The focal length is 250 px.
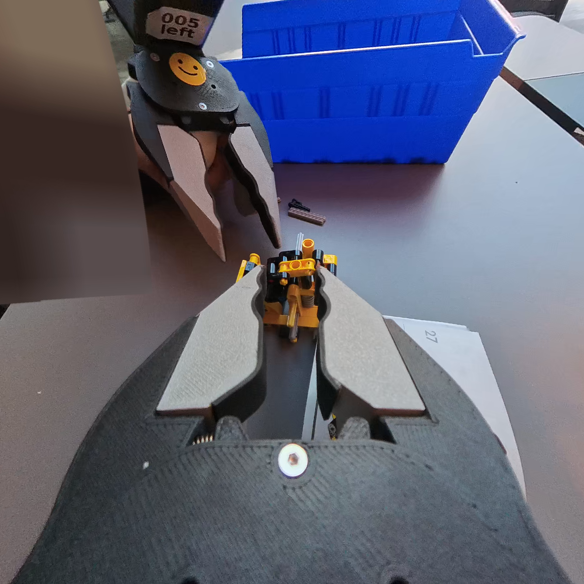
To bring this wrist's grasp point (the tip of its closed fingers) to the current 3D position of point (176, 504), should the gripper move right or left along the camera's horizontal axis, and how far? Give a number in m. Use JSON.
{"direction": "left", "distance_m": 0.020}

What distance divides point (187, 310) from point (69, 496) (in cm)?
16.6

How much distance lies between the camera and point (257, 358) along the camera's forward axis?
0.08 metres

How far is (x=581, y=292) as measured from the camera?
6.95 inches

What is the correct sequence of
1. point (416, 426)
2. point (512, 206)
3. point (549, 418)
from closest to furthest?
point (416, 426), point (549, 418), point (512, 206)

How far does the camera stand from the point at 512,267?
0.19 metres

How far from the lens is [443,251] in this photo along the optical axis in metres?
0.21

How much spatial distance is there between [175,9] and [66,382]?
26.2 centimetres

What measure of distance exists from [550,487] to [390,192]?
9.57 inches

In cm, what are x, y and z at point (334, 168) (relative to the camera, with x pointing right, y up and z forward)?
(5.0, 14.4, 28.7)

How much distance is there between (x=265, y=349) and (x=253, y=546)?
141mm

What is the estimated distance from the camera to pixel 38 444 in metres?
0.16

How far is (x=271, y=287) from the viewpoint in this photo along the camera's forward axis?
15.9 centimetres

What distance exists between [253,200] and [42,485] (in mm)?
235

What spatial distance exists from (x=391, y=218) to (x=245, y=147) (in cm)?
14.6

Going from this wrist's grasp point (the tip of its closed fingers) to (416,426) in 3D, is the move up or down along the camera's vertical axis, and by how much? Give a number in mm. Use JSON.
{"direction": "down", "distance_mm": 47}

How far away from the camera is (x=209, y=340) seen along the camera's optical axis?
0.08 metres

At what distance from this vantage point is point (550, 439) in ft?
0.44

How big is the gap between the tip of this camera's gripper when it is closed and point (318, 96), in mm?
187

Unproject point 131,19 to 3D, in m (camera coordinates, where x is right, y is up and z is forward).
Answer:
(-0.115, 0.195, 0.175)

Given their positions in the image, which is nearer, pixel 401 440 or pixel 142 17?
pixel 401 440

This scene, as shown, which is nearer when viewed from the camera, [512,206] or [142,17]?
[142,17]

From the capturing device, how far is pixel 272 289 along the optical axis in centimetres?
15.9

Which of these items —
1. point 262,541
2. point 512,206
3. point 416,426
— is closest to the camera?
point 262,541

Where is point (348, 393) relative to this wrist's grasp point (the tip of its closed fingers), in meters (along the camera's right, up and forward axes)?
(0.016, -0.042, -0.085)

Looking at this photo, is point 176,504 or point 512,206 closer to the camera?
point 176,504

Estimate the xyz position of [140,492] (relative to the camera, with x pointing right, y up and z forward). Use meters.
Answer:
(-0.028, -0.037, 0.045)
